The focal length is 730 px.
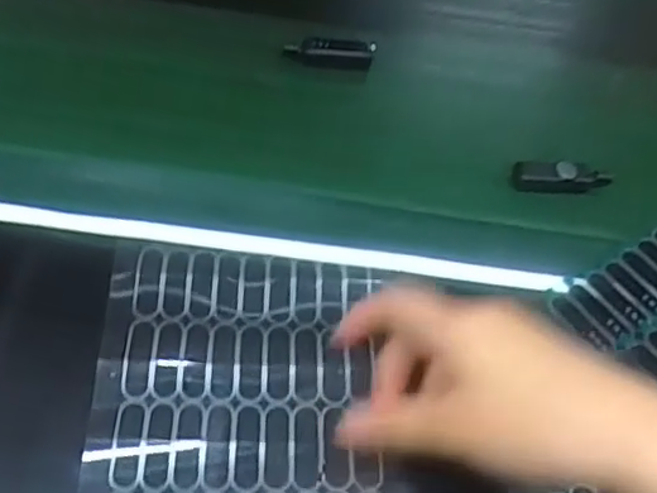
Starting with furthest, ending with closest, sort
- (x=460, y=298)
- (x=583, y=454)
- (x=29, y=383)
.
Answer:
(x=29, y=383), (x=460, y=298), (x=583, y=454)

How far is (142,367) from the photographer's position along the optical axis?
0.340m

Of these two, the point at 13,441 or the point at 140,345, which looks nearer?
the point at 13,441

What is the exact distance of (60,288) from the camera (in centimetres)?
35.3

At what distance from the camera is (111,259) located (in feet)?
1.200

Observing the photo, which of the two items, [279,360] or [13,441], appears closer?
[13,441]

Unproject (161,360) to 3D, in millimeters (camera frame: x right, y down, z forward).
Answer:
(-79, 54, 342)

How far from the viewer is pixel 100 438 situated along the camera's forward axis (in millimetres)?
319

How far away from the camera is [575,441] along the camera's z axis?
24.0cm

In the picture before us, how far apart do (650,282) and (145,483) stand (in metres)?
0.278

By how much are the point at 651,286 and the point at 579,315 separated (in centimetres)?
4.7

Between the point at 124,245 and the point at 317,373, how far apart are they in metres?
0.119

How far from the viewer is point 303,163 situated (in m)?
1.300

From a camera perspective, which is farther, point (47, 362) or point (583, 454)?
point (47, 362)

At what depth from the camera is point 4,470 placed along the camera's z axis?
30.5 centimetres

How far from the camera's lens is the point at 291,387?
34.2cm

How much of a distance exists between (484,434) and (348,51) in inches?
11.54

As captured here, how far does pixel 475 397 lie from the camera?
0.861 feet

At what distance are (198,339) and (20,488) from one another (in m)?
0.101

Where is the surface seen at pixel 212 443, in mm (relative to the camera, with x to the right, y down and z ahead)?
(-52, 88, 324)

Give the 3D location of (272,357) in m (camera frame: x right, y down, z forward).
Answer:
(-0.027, 0.053, 0.350)

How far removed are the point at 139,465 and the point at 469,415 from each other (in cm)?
14.7

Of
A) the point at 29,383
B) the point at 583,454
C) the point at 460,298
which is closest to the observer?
the point at 583,454
